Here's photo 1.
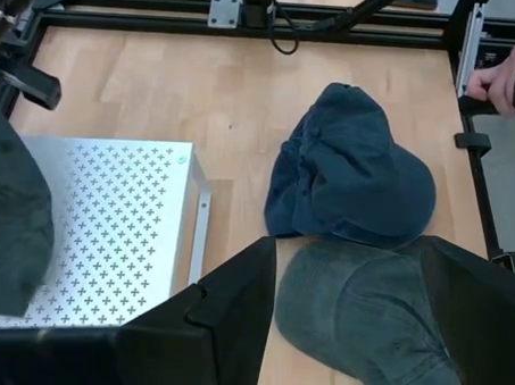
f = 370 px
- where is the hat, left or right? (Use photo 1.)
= right
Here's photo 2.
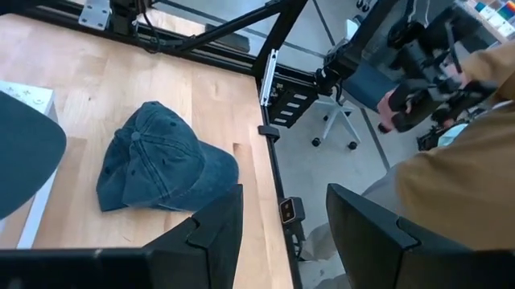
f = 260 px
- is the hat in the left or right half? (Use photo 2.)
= left
